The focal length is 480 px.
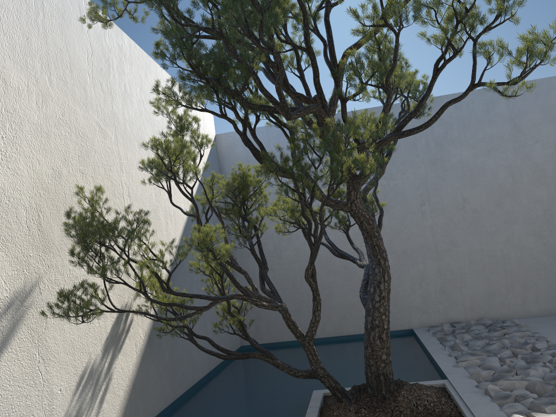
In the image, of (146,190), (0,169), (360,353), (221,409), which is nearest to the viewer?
(0,169)

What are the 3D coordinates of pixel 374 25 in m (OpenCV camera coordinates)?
(0.42, -0.79, 2.17)

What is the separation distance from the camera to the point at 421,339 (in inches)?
199

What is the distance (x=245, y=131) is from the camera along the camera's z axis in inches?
108

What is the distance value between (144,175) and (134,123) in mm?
419

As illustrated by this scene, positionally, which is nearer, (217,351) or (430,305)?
(217,351)

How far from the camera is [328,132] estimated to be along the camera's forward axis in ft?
9.20

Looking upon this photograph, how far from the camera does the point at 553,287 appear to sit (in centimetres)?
554

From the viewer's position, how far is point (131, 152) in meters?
3.77

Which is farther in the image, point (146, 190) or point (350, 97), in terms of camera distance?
point (146, 190)

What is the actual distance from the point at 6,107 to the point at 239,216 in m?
1.73

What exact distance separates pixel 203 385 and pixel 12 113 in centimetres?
294

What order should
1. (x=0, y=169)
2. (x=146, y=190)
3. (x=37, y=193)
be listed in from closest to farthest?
(x=0, y=169), (x=37, y=193), (x=146, y=190)

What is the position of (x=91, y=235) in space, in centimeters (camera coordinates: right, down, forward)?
(-83, 12, 215)

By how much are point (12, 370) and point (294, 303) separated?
4.13 m

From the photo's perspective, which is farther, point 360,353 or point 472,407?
point 360,353

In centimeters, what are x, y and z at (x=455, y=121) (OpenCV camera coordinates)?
(214, -104, 589)

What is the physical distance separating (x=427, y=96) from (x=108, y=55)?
7.93ft

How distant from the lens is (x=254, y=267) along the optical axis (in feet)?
20.1

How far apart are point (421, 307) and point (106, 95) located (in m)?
4.22

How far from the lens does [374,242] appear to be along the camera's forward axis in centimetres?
309

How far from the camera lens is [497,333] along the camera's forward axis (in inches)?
186

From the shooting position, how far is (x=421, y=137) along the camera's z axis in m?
5.93
